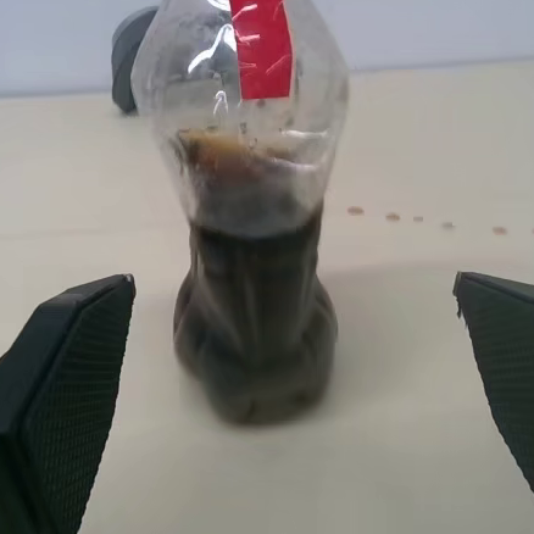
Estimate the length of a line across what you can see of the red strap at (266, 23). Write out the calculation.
True span ≈ 1.2 cm
Opposite edges: (233, 27), (287, 21)
Apparent span = sqrt((287 - 233)^2 + (27 - 21)^2) = 54 px
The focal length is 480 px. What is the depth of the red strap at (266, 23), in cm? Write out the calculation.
Depth = focal length * true span / apparent span = 480 * 1.2 / 54 = 10.7 cm
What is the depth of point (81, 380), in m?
0.072
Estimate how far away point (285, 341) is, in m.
0.144
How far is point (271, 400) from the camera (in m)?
0.154
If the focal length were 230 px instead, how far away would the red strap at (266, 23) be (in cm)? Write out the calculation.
Depth = focal length * true span / apparent span = 230 * 1.2 / 54 = 5.1 cm
